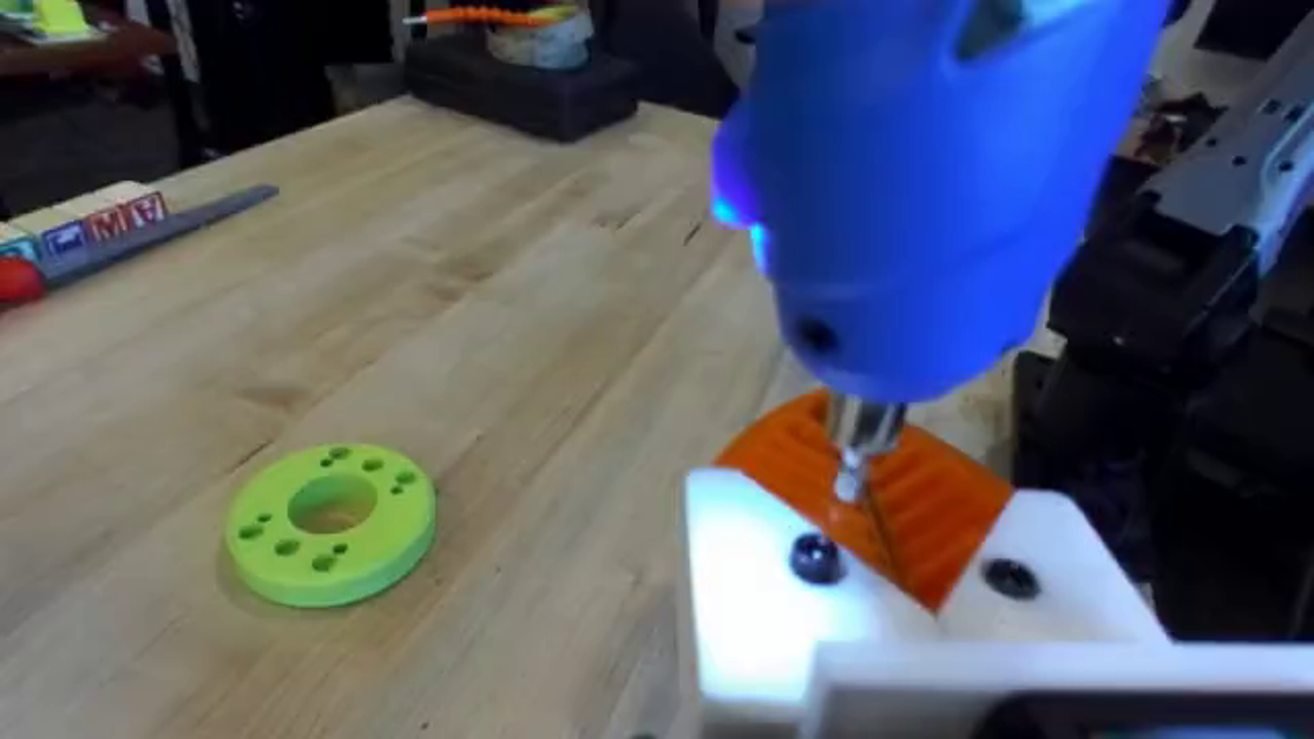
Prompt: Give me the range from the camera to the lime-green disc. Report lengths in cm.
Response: 35.7 cm

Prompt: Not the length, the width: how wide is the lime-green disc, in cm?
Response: 8.8 cm

